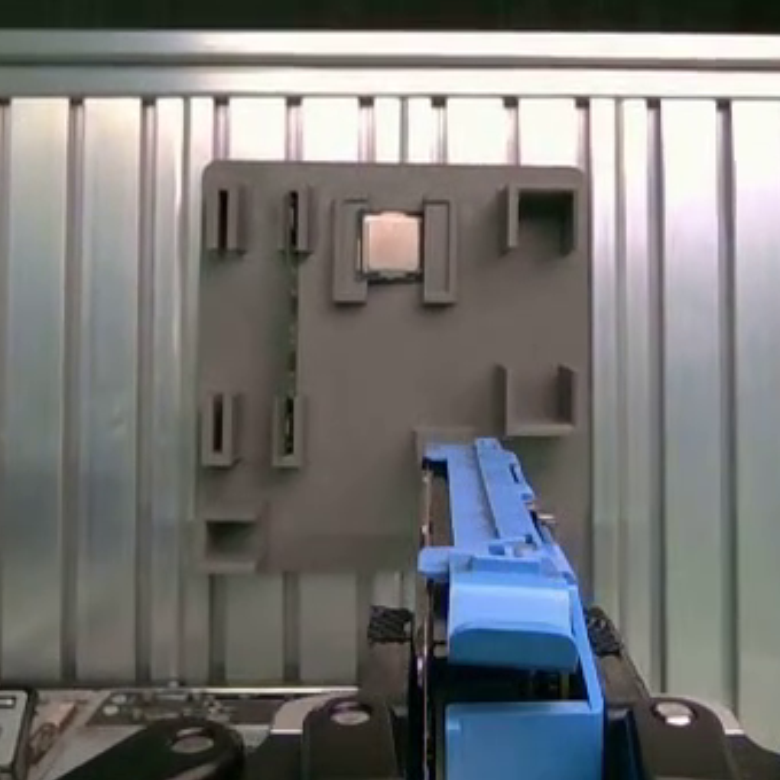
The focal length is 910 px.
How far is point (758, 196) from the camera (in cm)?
50.4
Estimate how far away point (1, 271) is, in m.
0.487
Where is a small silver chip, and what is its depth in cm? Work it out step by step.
Position in the image: (388, 244)
Endpoints: (391, 212), (391, 278)
Span in pixels = 278 - 212 = 66 px
Physical span ≈ 3.5 cm
Distance = focal length × physical span / span in pixels = 910 × 3.5 / 66 = 48.3 cm
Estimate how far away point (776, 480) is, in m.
0.497
